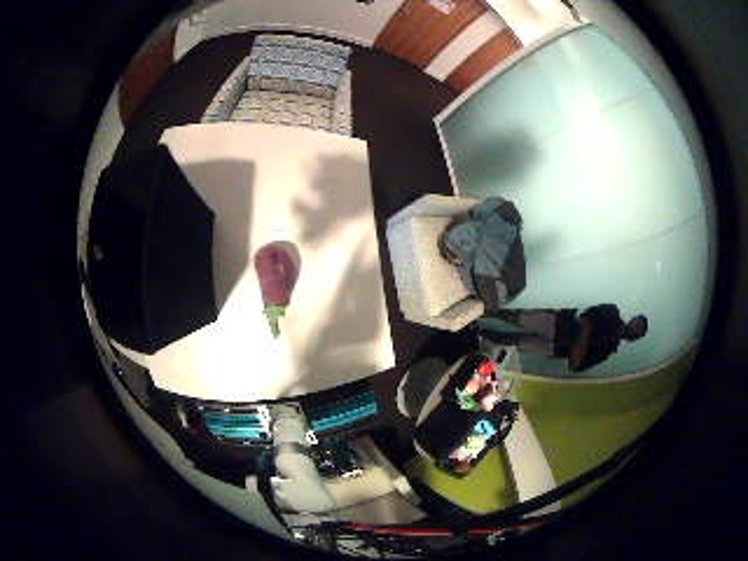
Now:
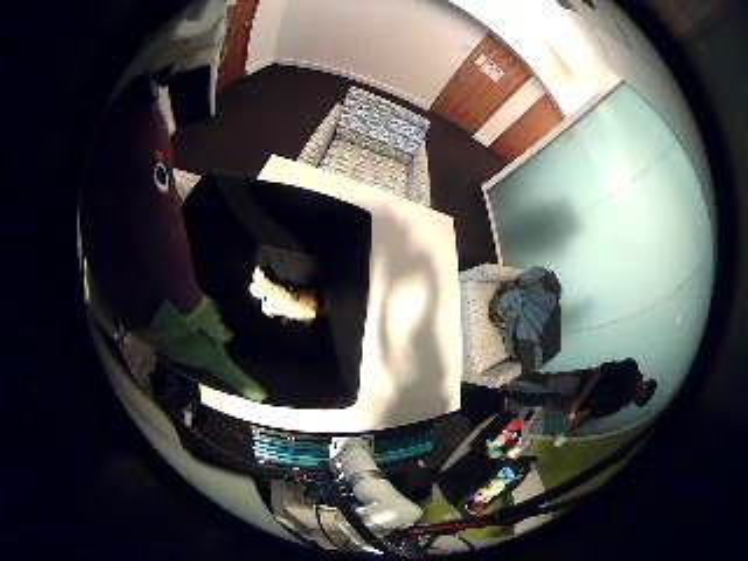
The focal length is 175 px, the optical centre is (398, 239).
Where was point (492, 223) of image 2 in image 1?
[446, 156]
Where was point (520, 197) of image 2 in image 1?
[476, 127]
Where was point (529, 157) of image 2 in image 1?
[484, 85]
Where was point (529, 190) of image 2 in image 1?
[486, 119]
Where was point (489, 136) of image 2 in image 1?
[443, 70]
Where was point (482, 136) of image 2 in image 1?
[435, 70]
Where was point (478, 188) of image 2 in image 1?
[429, 122]
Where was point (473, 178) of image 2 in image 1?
[424, 113]
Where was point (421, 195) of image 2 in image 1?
[343, 126]
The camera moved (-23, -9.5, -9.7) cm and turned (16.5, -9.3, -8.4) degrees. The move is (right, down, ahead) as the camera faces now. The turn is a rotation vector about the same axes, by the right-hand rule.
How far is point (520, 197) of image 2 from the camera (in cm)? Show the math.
Same point in image 1: (476, 127)
Lens distortion: too large to triangulate
Depth ≈ 204.2 cm
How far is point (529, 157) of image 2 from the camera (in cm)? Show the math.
Same point in image 1: (484, 85)
Lens distortion: too large to triangulate
Depth ≈ 190.9 cm
